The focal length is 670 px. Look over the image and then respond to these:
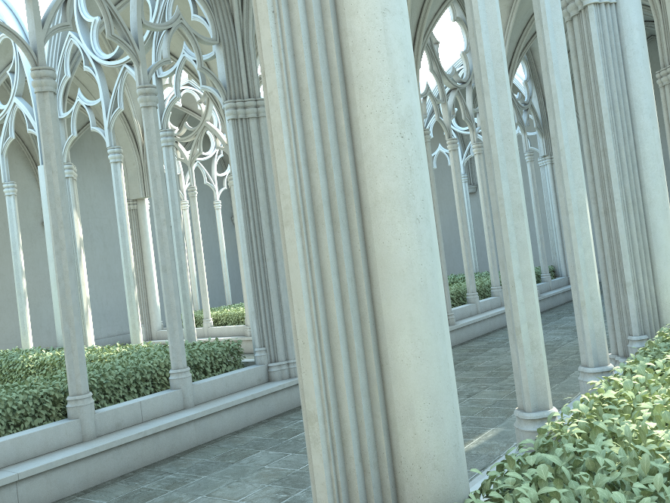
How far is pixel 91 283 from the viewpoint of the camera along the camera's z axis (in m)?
21.1

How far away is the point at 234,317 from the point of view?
16.3m

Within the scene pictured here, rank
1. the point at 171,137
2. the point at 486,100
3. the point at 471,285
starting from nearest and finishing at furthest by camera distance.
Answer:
the point at 486,100, the point at 171,137, the point at 471,285

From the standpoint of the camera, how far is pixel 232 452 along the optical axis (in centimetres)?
683

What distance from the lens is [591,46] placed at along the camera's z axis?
611 cm

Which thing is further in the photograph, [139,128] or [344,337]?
[139,128]

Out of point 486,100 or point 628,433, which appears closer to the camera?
point 628,433

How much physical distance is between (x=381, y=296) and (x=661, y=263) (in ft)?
15.2

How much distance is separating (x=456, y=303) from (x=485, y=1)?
1085cm

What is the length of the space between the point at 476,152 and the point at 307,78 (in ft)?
43.6

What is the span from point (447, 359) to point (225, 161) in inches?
971

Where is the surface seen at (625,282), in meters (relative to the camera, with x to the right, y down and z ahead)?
(2.60, 0.28, 6.03)

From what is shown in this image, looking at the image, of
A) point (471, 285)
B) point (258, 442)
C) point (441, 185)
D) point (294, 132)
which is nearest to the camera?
point (294, 132)

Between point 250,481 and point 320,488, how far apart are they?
12.3 ft

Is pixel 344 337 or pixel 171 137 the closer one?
pixel 344 337

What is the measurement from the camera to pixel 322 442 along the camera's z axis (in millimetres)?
2278

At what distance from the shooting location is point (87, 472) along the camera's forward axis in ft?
20.3

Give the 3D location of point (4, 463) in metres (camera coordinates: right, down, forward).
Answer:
(-2.90, 1.86, 5.88)

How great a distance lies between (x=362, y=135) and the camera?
234 cm

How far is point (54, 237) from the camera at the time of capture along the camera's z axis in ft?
21.5

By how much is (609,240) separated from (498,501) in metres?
4.43

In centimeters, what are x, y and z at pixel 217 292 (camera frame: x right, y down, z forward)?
(-447, 156, 2537)

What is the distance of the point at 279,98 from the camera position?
2296mm
